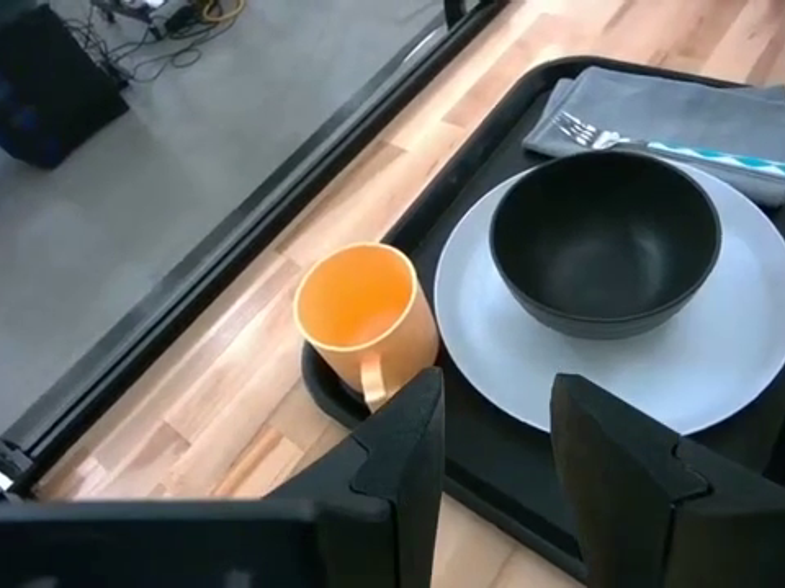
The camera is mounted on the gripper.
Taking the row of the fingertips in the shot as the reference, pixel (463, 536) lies below it.
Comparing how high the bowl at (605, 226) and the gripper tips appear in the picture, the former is higher.
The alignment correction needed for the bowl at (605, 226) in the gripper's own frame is 4.5 inches to the right and 1.4 inches down.
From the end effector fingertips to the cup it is 11.9 inches.
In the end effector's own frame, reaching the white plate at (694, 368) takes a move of 6.2 inches to the right, 4.5 inches down and 9.1 inches forward.
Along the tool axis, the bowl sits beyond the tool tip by 12.8 inches.
